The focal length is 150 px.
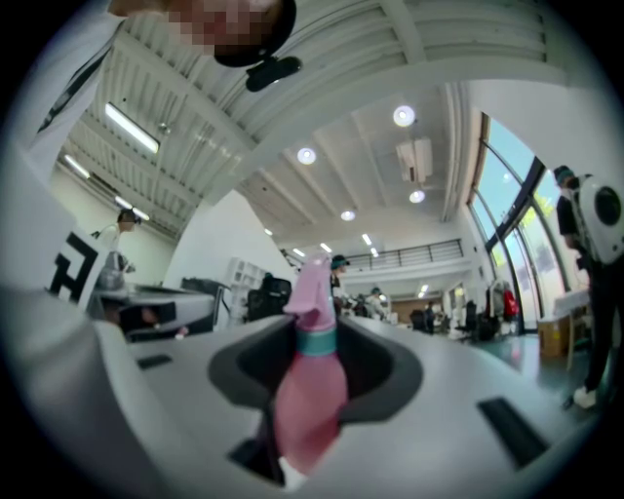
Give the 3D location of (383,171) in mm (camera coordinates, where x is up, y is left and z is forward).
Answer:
(2955, -2739, 5201)

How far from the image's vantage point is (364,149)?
4.679 metres

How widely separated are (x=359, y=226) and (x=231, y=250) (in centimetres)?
592.5

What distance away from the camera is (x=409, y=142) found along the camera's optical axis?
336.5 cm

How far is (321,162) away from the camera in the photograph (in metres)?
5.622

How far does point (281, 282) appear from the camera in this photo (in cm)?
143.3

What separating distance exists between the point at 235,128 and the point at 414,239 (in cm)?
689.2

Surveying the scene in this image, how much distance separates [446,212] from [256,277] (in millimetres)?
7429

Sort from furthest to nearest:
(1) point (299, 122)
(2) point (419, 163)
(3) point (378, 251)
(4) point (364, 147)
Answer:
(3) point (378, 251) > (4) point (364, 147) > (2) point (419, 163) > (1) point (299, 122)

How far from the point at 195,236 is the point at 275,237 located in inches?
311.09

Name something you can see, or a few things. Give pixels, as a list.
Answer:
- spray bottle (309, 391)

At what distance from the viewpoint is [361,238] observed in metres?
7.252

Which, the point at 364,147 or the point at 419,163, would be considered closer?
the point at 419,163

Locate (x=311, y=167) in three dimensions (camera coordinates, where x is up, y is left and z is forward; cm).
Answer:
(336.5, 17.3, 590.9)

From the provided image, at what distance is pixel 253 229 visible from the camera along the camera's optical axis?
4219mm

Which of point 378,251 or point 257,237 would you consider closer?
point 257,237

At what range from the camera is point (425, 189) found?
15.864ft

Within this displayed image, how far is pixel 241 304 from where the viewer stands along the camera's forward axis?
3301 mm
